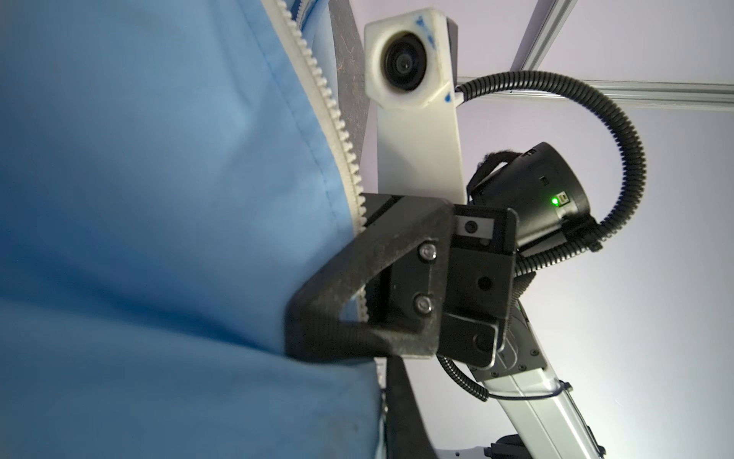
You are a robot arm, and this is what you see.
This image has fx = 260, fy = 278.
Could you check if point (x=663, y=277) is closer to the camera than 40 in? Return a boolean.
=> True
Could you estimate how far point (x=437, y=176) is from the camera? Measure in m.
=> Somewhere near 0.129 m.
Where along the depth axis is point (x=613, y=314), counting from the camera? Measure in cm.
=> 62.7 cm or so.
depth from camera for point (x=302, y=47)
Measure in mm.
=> 68 mm, roughly.
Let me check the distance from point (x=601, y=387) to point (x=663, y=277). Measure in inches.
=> roughly 11.3 in
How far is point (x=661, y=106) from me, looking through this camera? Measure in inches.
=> 24.2 in or so.
